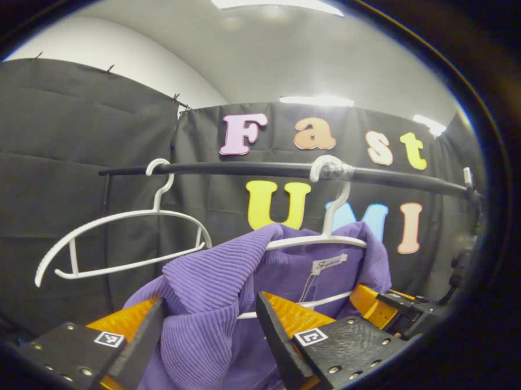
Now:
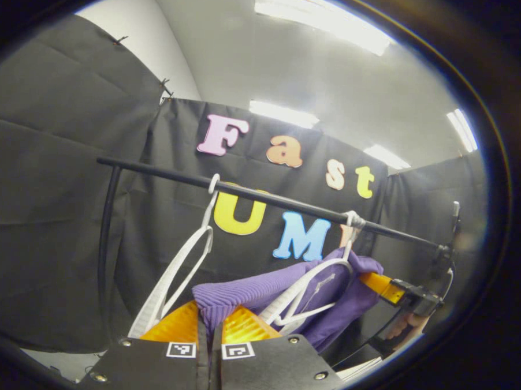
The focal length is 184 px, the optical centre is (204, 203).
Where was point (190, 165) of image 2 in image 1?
hidden
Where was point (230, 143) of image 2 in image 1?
[252, 139]
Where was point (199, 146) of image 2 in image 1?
[221, 150]
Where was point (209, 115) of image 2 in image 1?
[225, 117]
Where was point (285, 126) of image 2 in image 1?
[307, 108]
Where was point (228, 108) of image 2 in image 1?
[242, 105]
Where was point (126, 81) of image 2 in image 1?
[134, 105]
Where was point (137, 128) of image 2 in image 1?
[158, 145]
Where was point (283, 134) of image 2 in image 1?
[307, 117]
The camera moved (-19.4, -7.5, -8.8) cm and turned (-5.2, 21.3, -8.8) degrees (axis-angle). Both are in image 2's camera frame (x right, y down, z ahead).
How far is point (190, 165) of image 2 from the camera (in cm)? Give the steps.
In image 1: hidden, so can't triangulate
Estimated depth ~ 112.8 cm
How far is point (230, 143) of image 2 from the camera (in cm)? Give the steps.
In image 1: (252, 139)
Lens distortion: too large to triangulate
Estimated depth ~ 113.2 cm
